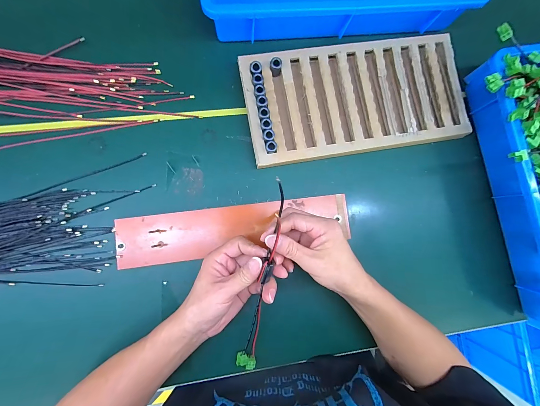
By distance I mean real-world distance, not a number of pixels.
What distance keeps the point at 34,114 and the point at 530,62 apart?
2.384ft

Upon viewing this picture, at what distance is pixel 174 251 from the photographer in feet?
1.181

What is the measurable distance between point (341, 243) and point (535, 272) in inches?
12.50

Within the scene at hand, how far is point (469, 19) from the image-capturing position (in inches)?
22.36

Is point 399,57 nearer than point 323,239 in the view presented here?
No

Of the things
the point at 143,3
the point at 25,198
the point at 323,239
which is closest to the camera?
the point at 323,239

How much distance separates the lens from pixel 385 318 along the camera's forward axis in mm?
310

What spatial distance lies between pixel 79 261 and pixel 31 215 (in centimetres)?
8.9

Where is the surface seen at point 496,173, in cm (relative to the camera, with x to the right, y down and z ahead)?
(35.7, -4.7, 39.2)

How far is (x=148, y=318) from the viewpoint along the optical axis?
360mm

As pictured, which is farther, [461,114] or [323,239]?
[461,114]

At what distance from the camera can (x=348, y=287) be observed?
0.964ft

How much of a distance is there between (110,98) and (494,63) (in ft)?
1.873

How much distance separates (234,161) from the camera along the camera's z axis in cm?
39.2

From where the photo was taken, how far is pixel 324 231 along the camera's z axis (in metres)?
0.294

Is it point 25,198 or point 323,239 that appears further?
point 25,198

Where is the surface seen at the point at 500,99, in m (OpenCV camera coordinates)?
(0.333, -0.150, 0.357)

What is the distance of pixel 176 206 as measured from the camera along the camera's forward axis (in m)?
0.379

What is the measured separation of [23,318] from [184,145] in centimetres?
33.5

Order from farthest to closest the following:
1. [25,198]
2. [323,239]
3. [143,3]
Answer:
[143,3] → [25,198] → [323,239]

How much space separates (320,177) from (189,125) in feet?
0.733

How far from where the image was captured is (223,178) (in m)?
0.388

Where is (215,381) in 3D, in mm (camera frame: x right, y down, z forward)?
(-78, 258, 364)
